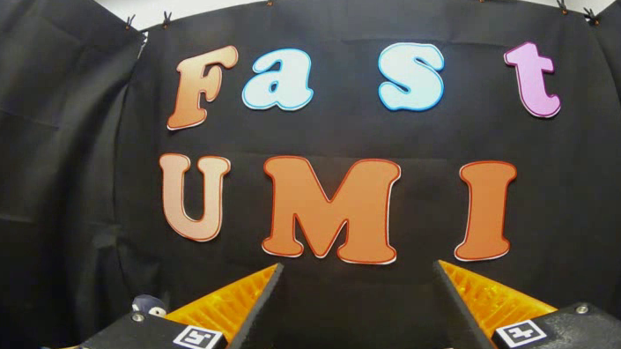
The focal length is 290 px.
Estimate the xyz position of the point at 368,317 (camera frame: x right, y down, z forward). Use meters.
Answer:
(0.136, 0.442, 0.674)

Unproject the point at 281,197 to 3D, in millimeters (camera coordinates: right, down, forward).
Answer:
(-80, 73, 784)

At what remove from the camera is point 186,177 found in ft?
2.945

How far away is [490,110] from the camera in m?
0.666

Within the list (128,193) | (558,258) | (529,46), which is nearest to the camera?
(558,258)

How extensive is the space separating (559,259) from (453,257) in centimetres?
34.2

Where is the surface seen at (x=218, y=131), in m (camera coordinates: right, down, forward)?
(-0.299, -0.149, 0.886)

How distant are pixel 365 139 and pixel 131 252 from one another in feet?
3.255

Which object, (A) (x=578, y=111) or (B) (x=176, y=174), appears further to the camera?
(B) (x=176, y=174)

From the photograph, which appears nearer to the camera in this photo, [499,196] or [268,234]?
[499,196]

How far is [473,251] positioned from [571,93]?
0.648m

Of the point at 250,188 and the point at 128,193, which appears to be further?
the point at 128,193

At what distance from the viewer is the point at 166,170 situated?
0.929m

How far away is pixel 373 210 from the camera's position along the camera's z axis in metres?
0.714

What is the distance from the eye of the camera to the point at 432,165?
69.2 centimetres

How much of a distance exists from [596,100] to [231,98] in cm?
122.9

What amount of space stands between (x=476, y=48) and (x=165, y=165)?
1.125m

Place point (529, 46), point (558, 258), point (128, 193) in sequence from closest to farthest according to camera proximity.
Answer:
point (558, 258), point (529, 46), point (128, 193)

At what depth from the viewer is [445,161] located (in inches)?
26.94

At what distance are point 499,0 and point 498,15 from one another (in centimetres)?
10.3

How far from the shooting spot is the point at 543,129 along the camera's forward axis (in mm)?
615

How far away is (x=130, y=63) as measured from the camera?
108.5 cm

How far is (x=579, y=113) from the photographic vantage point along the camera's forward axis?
22.79 inches
